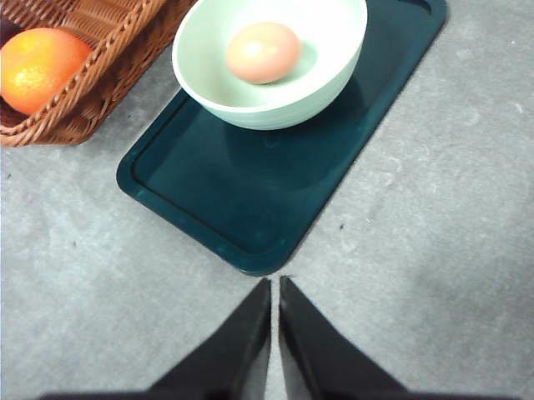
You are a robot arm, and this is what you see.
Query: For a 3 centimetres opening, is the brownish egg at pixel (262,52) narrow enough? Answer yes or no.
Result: No.
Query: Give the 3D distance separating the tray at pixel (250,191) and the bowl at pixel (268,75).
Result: Approximately 8.7 centimetres.
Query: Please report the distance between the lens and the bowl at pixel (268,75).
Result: Approximately 27.9 centimetres.
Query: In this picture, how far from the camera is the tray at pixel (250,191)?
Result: Approximately 27.3 centimetres.
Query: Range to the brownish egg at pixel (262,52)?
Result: Approximately 27.3 centimetres.
